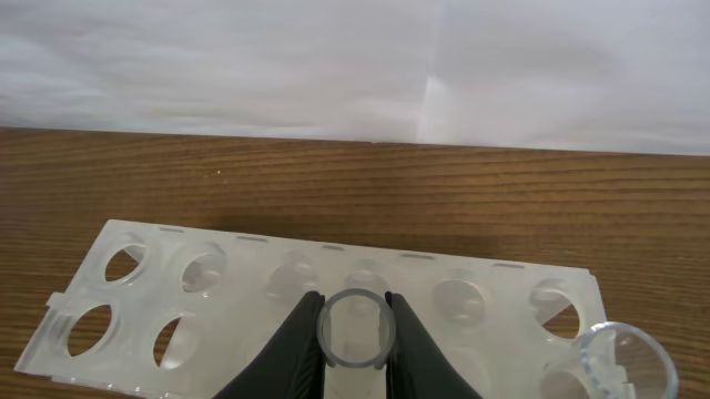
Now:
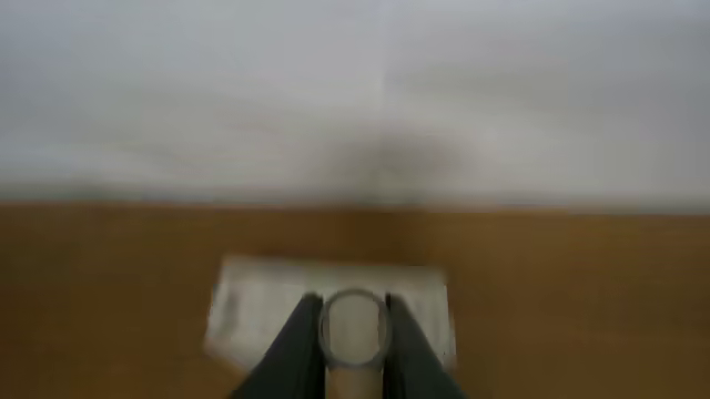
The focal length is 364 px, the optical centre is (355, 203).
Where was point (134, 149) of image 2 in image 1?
[30, 31]
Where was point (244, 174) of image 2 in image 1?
[212, 86]
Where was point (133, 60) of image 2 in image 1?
out of view
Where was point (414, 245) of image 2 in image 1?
[477, 206]
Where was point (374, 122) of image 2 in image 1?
out of view
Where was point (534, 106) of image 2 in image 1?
out of view
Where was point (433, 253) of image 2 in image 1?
[508, 218]
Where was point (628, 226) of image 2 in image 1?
out of view
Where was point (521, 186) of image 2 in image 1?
[653, 118]
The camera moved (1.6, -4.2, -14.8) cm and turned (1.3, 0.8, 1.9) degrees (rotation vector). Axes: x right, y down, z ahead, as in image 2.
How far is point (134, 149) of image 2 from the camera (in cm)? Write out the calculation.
In image 1: (30, 31)
Lens distortion: small
With the camera's turn undone = (30, 31) rotated by (-1.3, -0.8, -1.9) degrees = (19, 50)
Disparity in x = 19 - 134 = -115 px
Pixels from centre = 19 - 355 = -336 px
Depth = (focal length · move right - pixels from centre · move ahead) / disparity = (364 · 1.6 - (-336) · (-14.8)) / (-115) = (582.4 - 4972.8) / (-115) = -4390.4 / (-115) = 38.2 cm
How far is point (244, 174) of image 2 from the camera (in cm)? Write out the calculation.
In image 1: (212, 86)
Lens distortion: small
With the camera's turn undone = (212, 86) rotated by (-1.3, -0.8, -1.9) degrees = (203, 99)
Disparity in y = 99 - 174 = -75 px
Pixels from centre = 99 - 203 = -104 px
Depth = (focal length · move down - pixels from centre · move ahead) / disparity = (364 · (-4.2) - (-104) · (-14.8)) / (-75) = (-1528.8 - 1539.2) / (-75) = -3068 / (-75) = 40.9 cm
